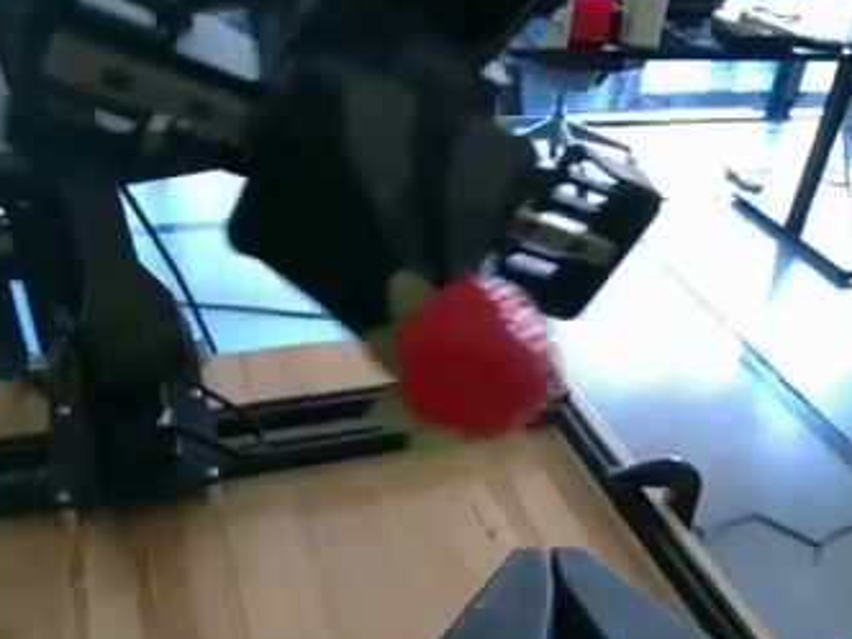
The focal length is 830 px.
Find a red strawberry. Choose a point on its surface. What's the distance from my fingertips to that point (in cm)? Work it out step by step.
Where the fingertips would meet: pixel (562, 574), depth: about 10.9 cm
Red strawberry: pixel (473, 340), depth: about 15.1 cm
Ahead = object depth - fingertip depth = 15.1 - 10.9 = 4.2 cm
Right of the fingertips: about -1.2 cm
Down from the fingertips: about -3.5 cm
Total distance = sqrt(ahead^2 + right^2 + down^2) = sqrt(4.2^2 + (-1.2)^2 + (-3.5)^2) = 5.6 cm
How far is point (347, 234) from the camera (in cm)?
20.5
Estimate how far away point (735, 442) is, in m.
2.239
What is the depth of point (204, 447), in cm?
66.0
